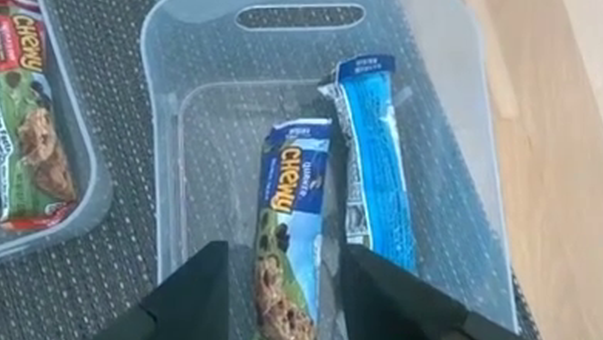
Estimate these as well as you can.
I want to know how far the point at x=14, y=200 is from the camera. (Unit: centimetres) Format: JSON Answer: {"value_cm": 21.6}
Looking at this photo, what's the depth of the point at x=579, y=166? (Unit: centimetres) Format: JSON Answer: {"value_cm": 30.3}
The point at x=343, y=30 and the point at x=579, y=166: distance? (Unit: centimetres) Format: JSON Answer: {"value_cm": 15.4}
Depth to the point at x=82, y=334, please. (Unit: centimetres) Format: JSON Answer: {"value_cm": 23.7}
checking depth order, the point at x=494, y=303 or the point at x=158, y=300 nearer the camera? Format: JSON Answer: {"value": "point at x=158, y=300"}
